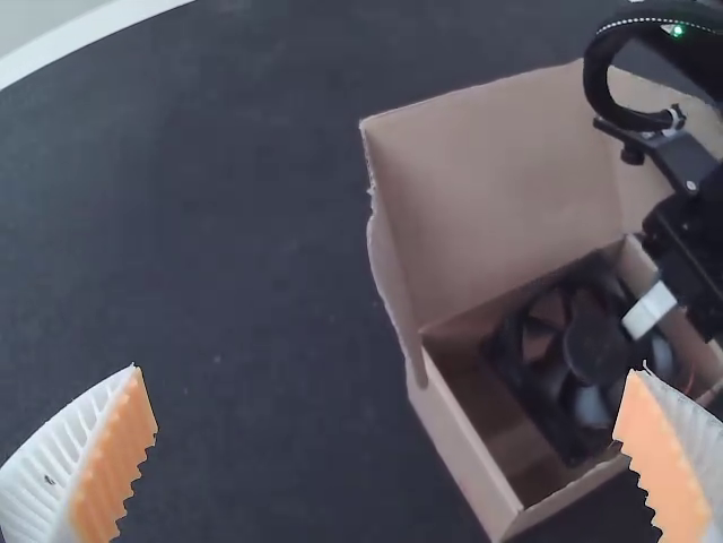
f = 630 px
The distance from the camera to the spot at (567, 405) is 34 centimeters.
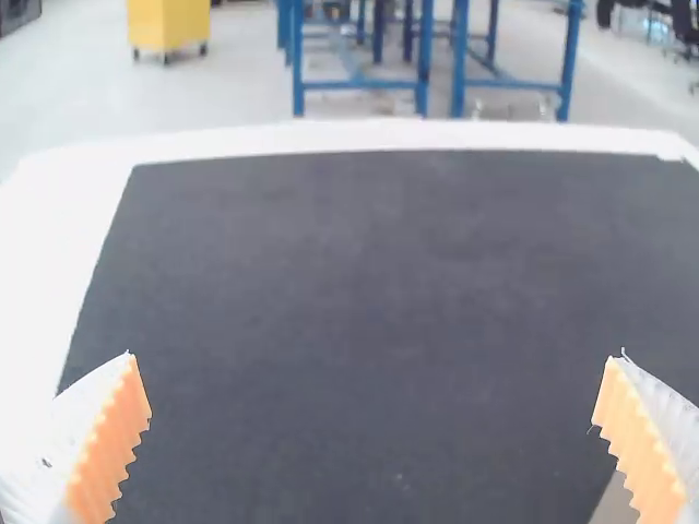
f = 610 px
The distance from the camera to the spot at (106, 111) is 333 centimeters.
